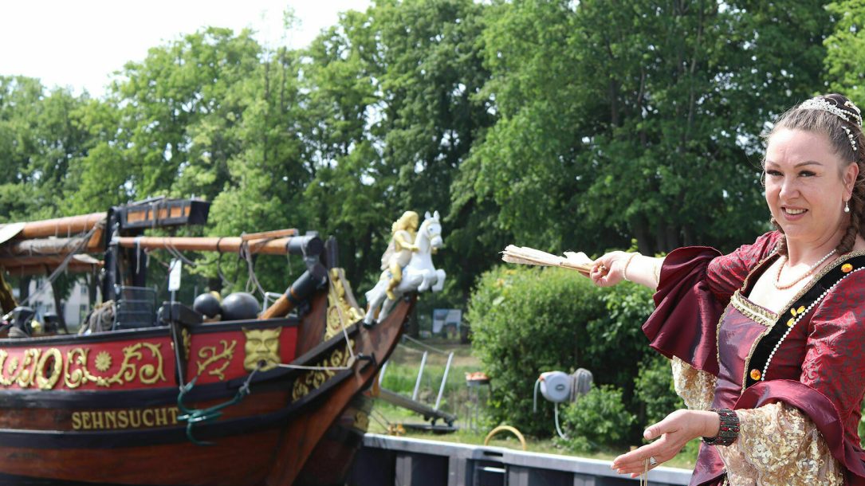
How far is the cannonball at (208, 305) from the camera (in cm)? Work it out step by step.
Edges: (192, 305), (221, 305)
Actual span: about 31.0 cm
Apparent span = 221 - 192 = 29 px
Focal length: about 1150 px
Depth = focal length * actual span / apparent span = 1150 * 31.0 / 29 = 1229.3 cm
